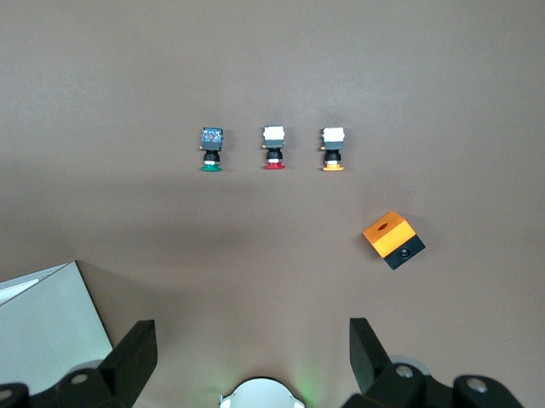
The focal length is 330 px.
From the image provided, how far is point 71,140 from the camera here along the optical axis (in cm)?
62.1

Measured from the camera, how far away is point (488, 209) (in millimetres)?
630

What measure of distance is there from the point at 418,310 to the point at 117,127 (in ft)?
2.301

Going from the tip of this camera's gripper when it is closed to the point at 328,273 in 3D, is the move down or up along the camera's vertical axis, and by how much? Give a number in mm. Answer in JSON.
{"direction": "down", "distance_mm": 78}

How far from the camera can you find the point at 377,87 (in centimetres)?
58.7

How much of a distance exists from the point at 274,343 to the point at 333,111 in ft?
1.618

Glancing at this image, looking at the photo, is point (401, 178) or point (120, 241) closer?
point (401, 178)

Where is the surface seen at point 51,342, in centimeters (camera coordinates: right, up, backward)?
(-37.7, -23.2, -55.2)

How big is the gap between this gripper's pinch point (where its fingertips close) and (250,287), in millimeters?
528

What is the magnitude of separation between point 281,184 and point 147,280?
1.120 ft

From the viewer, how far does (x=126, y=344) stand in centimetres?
13.1

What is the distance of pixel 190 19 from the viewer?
1.864 ft

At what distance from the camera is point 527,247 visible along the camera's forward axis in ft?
2.112

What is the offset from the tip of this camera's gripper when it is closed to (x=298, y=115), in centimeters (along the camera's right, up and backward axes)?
(5.5, 22.5, -43.7)

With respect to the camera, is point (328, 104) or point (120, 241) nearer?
point (328, 104)

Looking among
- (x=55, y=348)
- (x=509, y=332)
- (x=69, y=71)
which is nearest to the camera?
(x=55, y=348)

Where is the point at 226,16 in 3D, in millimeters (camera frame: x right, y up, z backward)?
(-84, 327, -566)

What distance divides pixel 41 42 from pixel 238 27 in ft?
1.159

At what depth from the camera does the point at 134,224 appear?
654 mm

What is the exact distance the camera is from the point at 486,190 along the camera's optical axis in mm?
622

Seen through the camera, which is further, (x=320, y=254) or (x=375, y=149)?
(x=320, y=254)

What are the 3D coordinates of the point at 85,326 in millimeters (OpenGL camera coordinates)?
(-371, -239, -641)

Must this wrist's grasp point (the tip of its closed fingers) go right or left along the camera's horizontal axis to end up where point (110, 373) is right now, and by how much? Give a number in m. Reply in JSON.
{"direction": "left", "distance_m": 0.047}

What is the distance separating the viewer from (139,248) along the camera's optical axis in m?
0.664

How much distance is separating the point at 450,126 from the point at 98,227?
704mm

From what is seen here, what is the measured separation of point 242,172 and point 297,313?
31.4cm

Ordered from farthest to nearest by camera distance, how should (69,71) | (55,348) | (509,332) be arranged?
(509,332) → (69,71) → (55,348)
